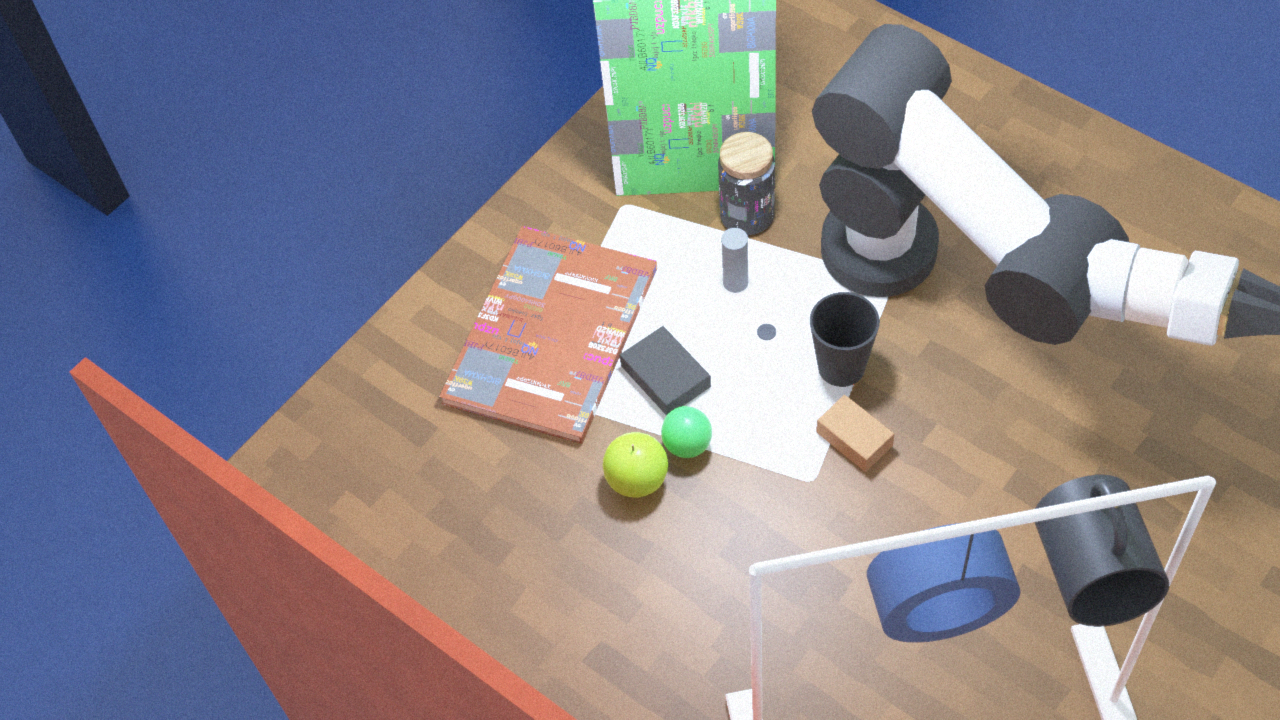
* **depth at the cup near (844, 330):** 1.87 metres.
* **the spot at pixel (1148, 398) range from camera:** 1.84 metres.
* **depth at the mug near (1102, 554):** 1.32 metres.
